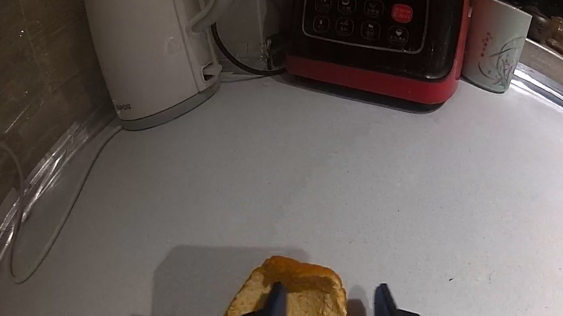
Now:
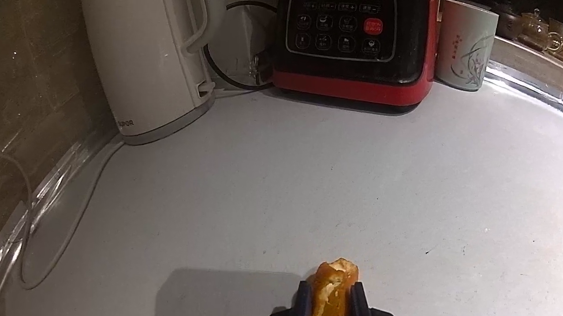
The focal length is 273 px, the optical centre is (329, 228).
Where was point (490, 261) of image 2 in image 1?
[514, 291]
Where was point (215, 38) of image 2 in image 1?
[224, 18]
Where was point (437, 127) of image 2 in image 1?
[463, 131]
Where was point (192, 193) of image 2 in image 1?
[188, 190]
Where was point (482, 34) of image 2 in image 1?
[514, 34]
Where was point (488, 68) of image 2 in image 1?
[516, 70]
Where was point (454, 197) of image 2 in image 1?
[481, 214]
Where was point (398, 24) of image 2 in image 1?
[429, 14]
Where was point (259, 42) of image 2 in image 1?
[273, 24]
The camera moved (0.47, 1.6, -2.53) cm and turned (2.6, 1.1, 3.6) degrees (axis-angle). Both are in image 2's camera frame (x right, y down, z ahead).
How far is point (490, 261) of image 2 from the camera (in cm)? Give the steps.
In image 1: (514, 291)
Lens distortion: too large to triangulate
Estimated depth ~ 16.8 cm
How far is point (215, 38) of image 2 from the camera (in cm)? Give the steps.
In image 1: (224, 18)
Lens distortion: too large to triangulate
Estimated depth ~ 26.9 cm
